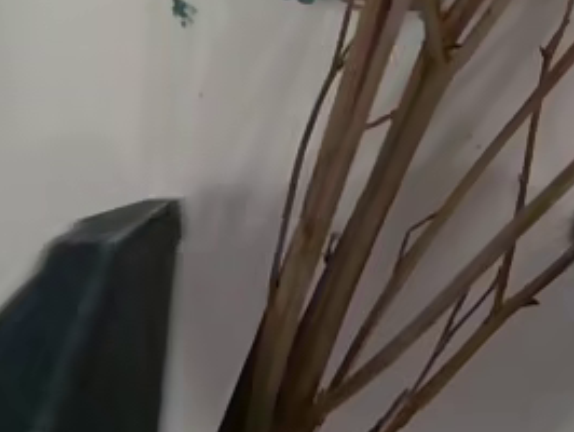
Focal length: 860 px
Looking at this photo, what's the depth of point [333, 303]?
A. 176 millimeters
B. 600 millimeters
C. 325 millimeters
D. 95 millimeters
D. 95 millimeters
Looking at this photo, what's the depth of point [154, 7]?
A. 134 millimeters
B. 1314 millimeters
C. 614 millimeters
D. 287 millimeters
A. 134 millimeters
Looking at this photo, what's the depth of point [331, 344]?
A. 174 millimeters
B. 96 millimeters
B. 96 millimeters
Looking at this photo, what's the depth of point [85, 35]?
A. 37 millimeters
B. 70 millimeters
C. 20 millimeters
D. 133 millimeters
D. 133 millimeters
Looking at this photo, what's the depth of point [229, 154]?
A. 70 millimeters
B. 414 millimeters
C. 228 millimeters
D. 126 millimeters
D. 126 millimeters
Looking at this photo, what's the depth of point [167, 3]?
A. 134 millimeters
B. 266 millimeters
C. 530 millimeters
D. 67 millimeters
A. 134 millimeters
